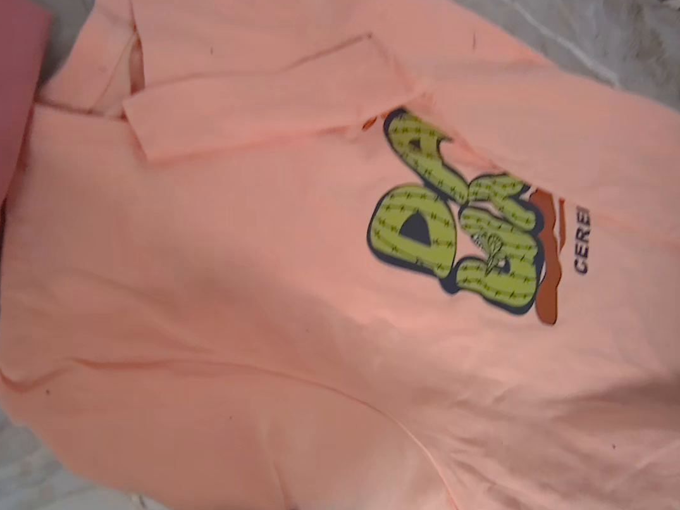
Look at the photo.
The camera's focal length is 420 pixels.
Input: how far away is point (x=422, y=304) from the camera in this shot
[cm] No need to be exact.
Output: About 31 centimeters
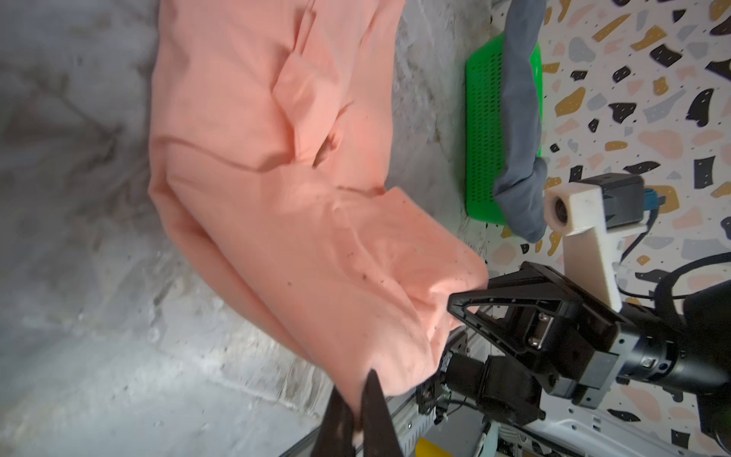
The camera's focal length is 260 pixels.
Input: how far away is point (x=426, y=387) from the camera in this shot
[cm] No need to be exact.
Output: About 42 centimeters
